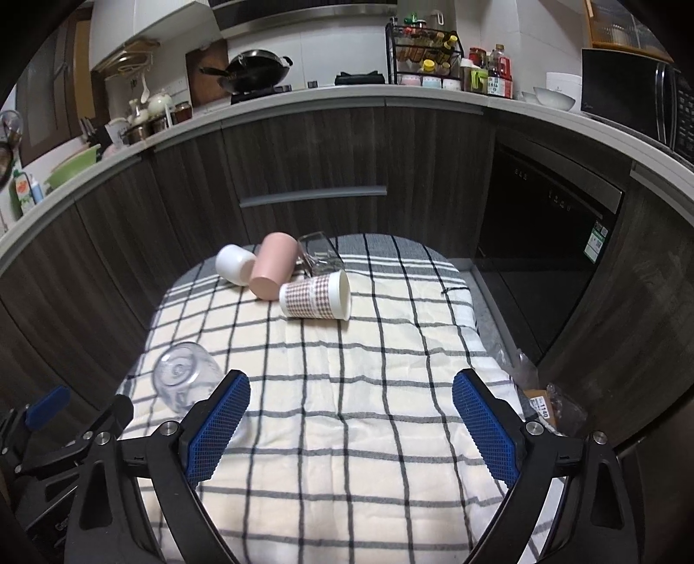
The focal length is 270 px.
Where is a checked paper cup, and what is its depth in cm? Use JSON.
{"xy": [324, 296], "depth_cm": 35.8}
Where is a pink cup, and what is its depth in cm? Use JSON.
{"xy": [278, 253], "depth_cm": 43.3}
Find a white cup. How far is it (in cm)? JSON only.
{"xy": [234, 263], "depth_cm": 43.6}
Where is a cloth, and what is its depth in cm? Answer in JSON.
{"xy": [350, 457], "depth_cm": 24.9}
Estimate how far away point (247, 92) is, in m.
0.845
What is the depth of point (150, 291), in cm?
88.3
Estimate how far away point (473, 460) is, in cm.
22.6
